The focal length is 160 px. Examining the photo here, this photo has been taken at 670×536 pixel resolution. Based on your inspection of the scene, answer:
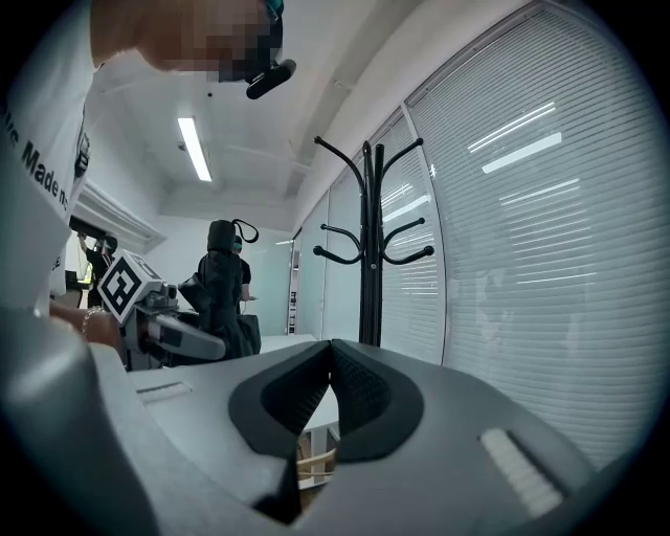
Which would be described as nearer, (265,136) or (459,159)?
(459,159)

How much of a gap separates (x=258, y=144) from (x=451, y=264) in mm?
3468

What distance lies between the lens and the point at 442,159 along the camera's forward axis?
61.2cm

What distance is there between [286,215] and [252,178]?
1.235m

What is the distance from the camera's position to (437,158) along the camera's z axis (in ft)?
2.087

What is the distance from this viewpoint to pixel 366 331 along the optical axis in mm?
396

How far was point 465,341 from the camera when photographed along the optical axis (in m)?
0.485

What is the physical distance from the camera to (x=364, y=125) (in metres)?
1.298

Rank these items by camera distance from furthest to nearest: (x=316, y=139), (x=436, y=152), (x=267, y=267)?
(x=267, y=267)
(x=436, y=152)
(x=316, y=139)

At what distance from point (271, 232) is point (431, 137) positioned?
377.6 centimetres

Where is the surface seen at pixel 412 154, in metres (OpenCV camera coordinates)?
(0.465, -0.664, 0.770)

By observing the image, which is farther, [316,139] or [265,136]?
[265,136]

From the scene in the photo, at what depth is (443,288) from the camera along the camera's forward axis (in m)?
0.603

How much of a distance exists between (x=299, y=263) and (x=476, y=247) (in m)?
2.804

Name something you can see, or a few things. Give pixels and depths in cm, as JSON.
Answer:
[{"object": "coat rack", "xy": [370, 251], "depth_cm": 43.1}]

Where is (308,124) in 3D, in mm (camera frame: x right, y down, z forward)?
(-438, -2349, 2079)

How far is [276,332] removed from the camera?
11.636ft

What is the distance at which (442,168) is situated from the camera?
617mm
